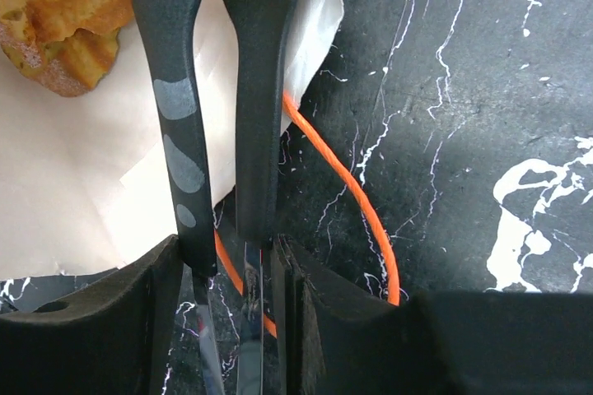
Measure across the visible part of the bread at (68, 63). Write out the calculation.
Physical size ≈ 6.1 cm
Opposite edges: (22, 74), (115, 54)
Size in the image = √((115 − 22)² + (74 − 54)²) = 95 px
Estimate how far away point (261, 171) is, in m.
0.127
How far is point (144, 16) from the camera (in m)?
0.097
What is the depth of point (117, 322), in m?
0.074
